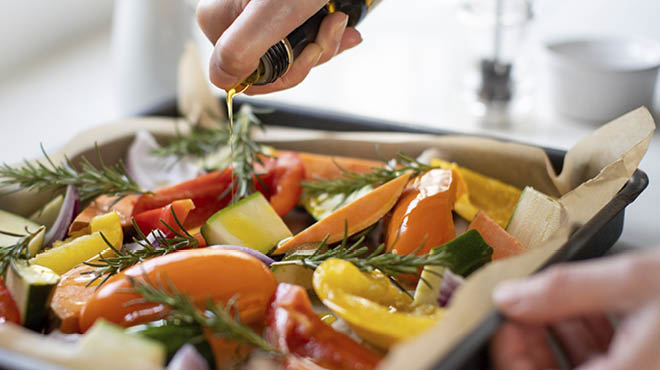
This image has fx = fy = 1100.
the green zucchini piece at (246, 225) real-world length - 0.044 m
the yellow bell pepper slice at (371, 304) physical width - 0.030 m
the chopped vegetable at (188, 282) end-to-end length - 0.088 m
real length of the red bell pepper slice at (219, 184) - 0.102 m
